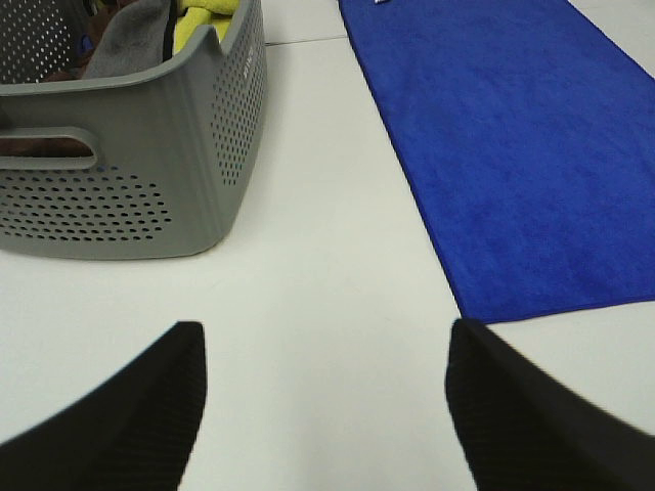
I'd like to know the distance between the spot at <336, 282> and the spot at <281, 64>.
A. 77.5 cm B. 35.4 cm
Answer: B. 35.4 cm
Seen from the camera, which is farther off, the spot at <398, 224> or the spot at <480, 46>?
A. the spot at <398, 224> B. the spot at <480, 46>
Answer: B. the spot at <480, 46>
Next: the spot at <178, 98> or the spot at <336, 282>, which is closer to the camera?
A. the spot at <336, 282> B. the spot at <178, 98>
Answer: B. the spot at <178, 98>
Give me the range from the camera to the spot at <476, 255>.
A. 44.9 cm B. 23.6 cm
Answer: A. 44.9 cm
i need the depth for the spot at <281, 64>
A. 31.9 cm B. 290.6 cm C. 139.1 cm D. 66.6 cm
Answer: D. 66.6 cm
